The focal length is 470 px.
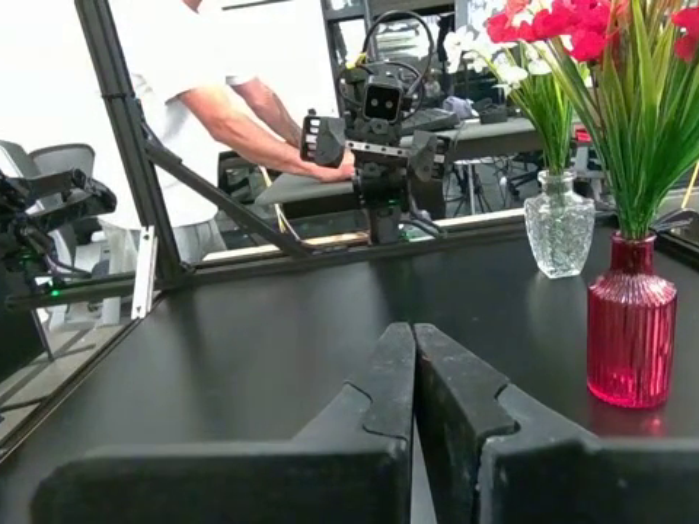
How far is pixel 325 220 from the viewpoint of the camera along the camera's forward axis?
1171 millimetres

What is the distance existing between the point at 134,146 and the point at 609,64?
26.01 inches

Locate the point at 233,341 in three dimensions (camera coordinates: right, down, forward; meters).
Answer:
(-0.134, 0.093, 0.561)

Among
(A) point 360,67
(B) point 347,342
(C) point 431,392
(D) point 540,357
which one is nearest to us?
(C) point 431,392

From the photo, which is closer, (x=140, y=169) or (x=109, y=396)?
(x=109, y=396)

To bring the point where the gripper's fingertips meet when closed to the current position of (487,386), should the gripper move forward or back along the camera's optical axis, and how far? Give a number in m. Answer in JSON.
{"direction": "back", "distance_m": 0.036}

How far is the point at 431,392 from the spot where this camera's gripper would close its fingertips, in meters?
0.03

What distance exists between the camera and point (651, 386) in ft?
1.10

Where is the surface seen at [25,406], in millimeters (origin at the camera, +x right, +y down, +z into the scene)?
(-330, 148, 496)

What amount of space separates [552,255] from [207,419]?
1.415 feet

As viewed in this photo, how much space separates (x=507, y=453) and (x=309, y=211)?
1.09m

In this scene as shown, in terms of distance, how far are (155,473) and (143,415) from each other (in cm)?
46.0

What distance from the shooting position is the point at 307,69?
10.543ft

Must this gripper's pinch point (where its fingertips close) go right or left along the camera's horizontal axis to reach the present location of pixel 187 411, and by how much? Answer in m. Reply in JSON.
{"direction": "left", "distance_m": 0.163}

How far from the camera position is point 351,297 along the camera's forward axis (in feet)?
2.07

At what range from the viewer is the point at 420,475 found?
1.034 feet

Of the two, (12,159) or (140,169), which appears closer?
(140,169)

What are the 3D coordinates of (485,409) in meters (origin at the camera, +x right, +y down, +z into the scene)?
(0.019, 0.021, 0.065)

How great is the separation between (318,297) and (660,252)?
1.535 feet

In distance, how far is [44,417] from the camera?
46.8cm

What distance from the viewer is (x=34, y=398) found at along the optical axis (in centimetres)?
51.4

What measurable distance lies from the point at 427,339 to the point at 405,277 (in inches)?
23.23

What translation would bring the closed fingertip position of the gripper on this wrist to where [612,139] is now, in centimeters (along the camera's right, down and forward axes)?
(14.9, -9.6, 18.0)

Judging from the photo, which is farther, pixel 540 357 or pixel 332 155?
pixel 332 155

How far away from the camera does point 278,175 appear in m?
1.39

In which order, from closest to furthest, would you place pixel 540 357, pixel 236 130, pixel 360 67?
1. pixel 540 357
2. pixel 360 67
3. pixel 236 130

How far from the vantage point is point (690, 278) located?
526 mm
